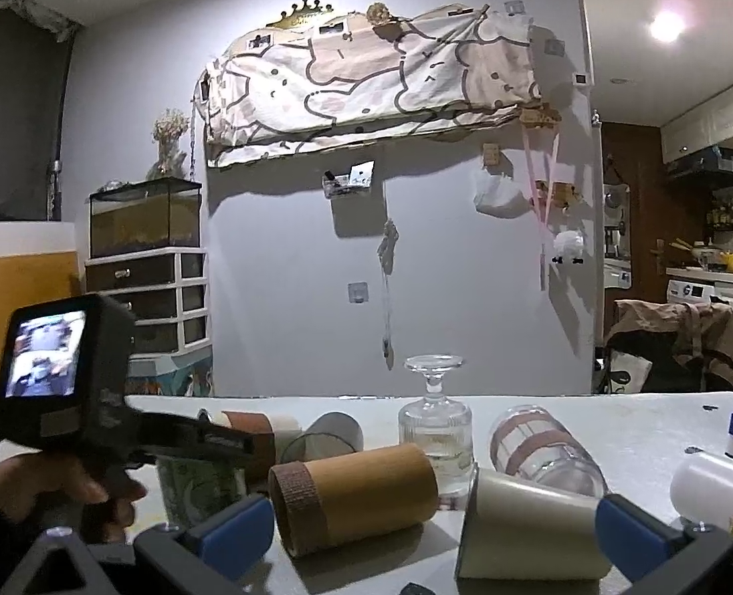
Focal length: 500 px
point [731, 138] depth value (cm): 208
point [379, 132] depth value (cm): 129
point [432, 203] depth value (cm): 132
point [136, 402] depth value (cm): 81
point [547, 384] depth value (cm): 129
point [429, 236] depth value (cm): 133
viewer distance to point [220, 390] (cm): 146
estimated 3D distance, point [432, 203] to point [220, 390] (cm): 83
